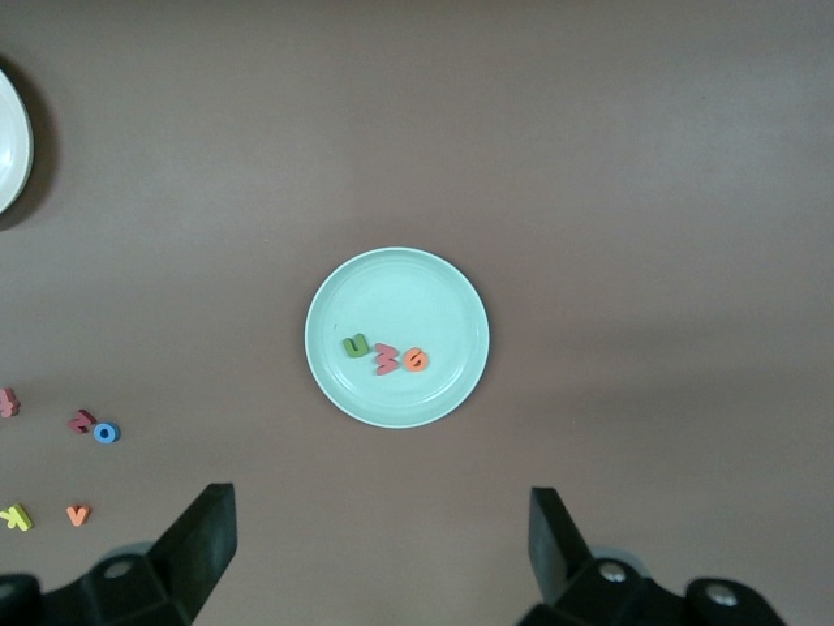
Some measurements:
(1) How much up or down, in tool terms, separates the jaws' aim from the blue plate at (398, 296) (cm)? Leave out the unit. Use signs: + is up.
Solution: 3.4
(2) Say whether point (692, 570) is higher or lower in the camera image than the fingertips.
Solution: lower
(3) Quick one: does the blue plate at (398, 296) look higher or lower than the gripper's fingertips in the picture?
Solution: higher
